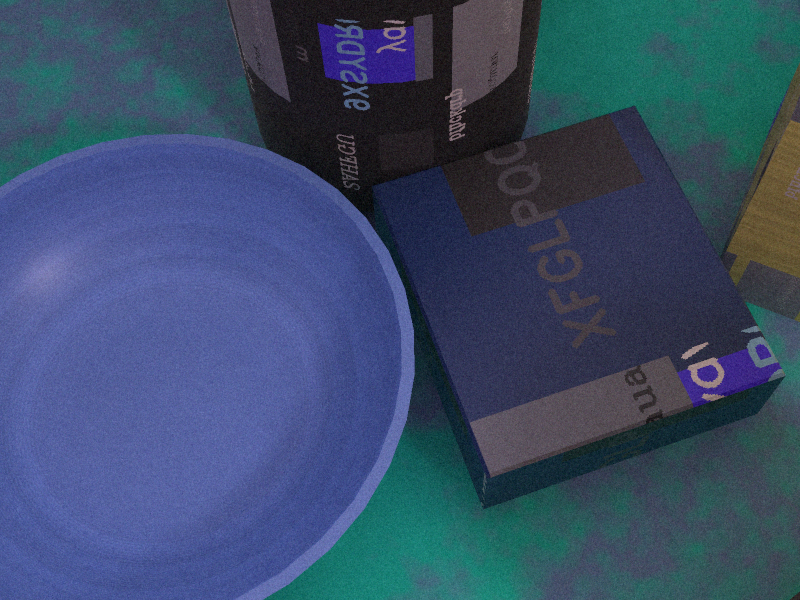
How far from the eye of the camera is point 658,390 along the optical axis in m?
0.244

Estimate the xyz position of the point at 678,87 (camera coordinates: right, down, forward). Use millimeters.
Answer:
(84, -64, 317)

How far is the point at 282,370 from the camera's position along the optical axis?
274 mm

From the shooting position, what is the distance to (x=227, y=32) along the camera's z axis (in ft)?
1.092

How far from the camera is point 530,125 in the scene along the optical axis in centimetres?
31.2

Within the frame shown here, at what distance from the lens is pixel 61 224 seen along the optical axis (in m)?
0.278

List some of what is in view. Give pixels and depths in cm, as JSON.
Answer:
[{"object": "box", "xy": [570, 305], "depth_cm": 25.5}]

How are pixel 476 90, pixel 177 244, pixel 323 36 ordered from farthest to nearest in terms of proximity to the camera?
pixel 177 244 > pixel 476 90 > pixel 323 36

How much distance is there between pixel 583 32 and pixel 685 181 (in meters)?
0.061

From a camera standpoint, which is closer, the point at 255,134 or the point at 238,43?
the point at 238,43

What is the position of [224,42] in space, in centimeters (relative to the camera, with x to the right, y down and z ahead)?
(-5.6, -8.1, 33.1)

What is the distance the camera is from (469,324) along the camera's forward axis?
0.253 meters

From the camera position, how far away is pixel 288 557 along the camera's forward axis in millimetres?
233

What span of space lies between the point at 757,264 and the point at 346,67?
115 millimetres

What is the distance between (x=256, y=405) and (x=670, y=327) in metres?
0.106

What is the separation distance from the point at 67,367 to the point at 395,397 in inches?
3.73

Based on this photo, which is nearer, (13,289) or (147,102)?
(13,289)

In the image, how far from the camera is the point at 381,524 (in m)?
0.259
